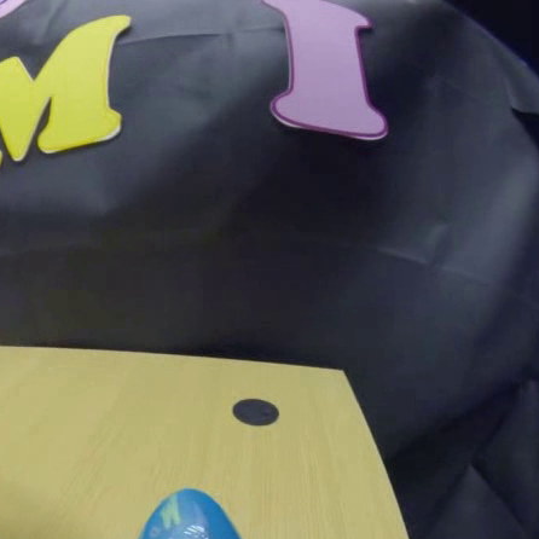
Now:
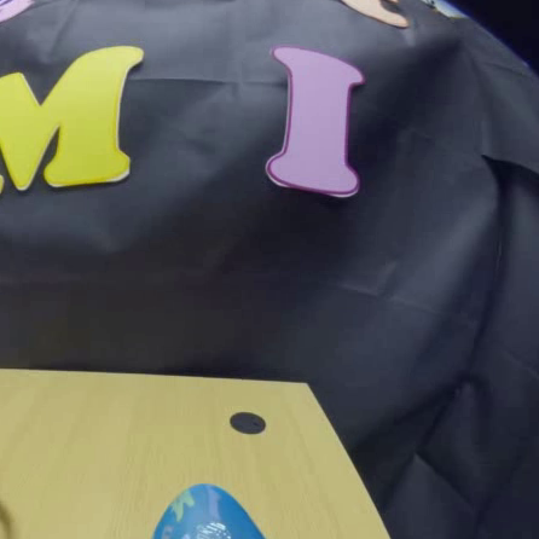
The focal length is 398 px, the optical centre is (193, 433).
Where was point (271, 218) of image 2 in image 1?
[283, 166]
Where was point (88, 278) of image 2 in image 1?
[88, 247]
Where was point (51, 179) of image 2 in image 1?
[45, 146]
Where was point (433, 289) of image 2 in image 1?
[490, 259]
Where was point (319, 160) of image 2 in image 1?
[334, 98]
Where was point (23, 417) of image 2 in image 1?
[4, 394]
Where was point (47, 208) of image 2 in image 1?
[43, 175]
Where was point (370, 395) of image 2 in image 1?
[424, 386]
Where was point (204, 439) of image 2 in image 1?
[201, 428]
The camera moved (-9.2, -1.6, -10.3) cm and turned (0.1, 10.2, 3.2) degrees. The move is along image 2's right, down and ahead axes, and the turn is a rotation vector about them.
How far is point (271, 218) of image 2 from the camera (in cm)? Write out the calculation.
Match in image 1: (283, 166)
Lens distortion: too large to triangulate
Depth by eye ≈ 51.0 cm
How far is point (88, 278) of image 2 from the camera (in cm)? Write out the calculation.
Match in image 1: (88, 247)
Lens distortion: too large to triangulate
Depth by eye ≈ 57.8 cm
